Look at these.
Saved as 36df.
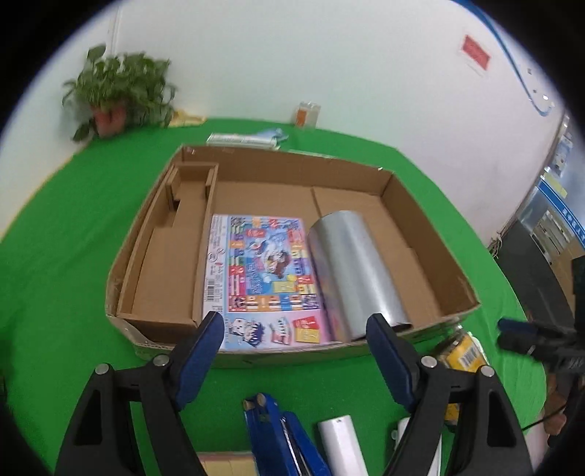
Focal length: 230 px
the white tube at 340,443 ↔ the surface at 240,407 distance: 4.2 inches.
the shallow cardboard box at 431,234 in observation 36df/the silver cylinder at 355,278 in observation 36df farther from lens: The shallow cardboard box.
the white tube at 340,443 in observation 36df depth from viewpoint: 6.1 inches.
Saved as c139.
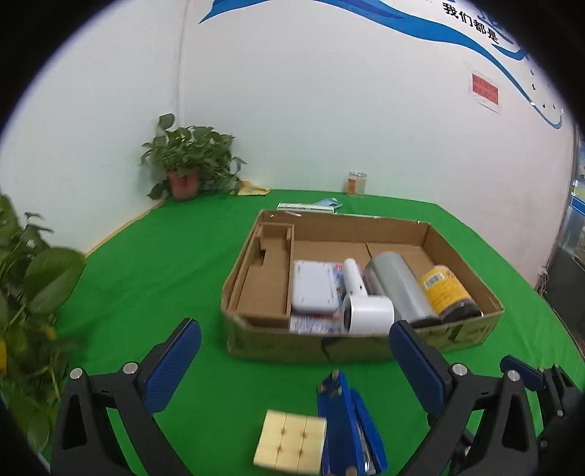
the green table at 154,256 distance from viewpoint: 20.0 inches.
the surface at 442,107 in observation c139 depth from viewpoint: 30.2 inches.
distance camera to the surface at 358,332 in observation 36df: 7.8 inches.
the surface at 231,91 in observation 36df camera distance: 27.7 inches.
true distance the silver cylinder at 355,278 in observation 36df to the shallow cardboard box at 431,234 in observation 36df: 9.3 inches.
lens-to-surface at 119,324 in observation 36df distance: 5.7 inches.
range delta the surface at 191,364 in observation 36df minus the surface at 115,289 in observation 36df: -3.4 inches.
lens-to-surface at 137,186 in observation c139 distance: 29.4 inches.
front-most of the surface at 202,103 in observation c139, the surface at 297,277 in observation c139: The surface at 297,277 in observation c139.
